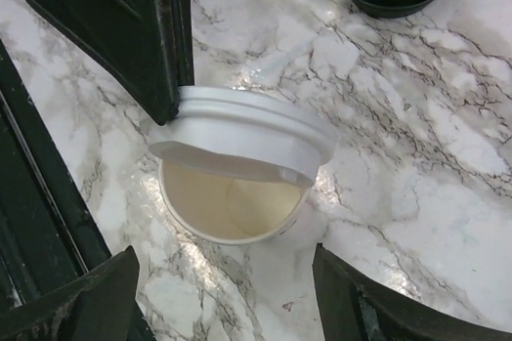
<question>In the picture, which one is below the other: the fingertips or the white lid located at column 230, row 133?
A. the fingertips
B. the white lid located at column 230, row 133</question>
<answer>A</answer>
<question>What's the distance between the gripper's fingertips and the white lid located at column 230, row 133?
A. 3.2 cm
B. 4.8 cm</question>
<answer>B</answer>
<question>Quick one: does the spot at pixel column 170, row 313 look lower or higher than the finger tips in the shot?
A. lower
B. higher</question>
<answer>A</answer>
